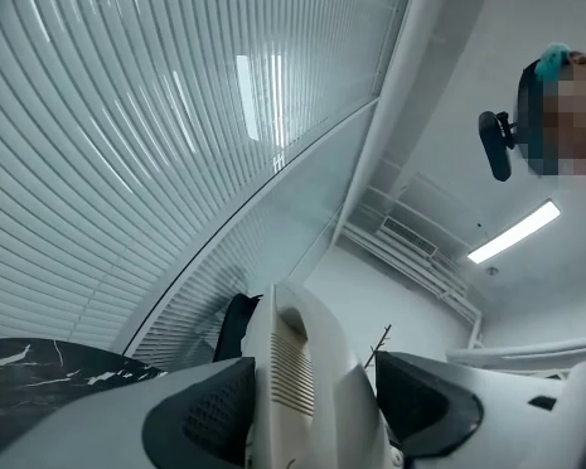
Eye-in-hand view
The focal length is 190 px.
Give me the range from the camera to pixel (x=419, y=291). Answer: 274.6 cm, roughly.
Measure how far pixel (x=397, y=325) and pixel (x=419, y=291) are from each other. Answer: Approximately 77.0 cm.
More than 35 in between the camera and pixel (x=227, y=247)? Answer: nope
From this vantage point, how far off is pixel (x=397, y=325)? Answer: The camera is 243.7 cm from pixel (x=397, y=325).
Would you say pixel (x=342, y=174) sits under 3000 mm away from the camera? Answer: yep
